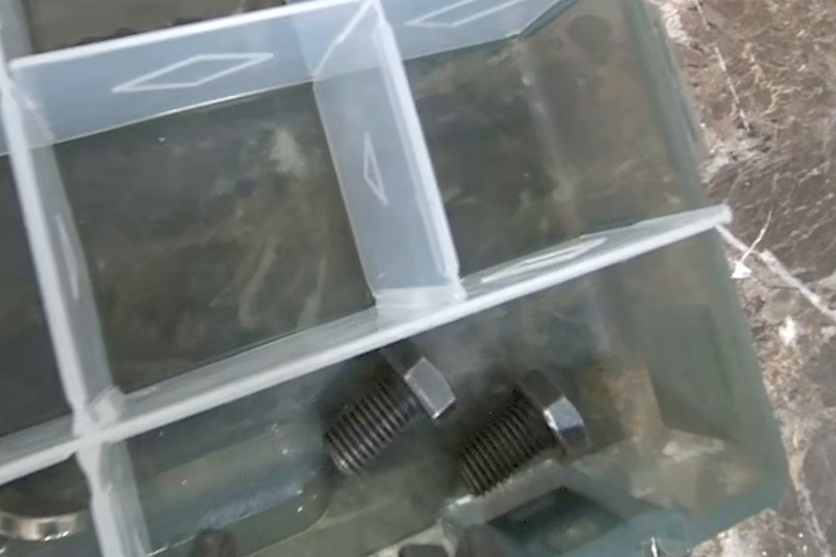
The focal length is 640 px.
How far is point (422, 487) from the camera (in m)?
0.179
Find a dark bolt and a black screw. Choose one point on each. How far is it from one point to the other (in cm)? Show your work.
Dark bolt: at (539, 422), depth: about 16.8 cm
Black screw: at (407, 394), depth: about 16.2 cm
Gap across the image: about 3.7 cm
Depth gap = 16.8 - 16.2 = 0.6 cm
Distance = sqrt(gap across the image^2 + depth gap^2) = sqrt(3.7^2 + 0.6^2) = 3.7 cm
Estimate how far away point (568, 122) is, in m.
0.194
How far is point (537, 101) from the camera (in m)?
0.202
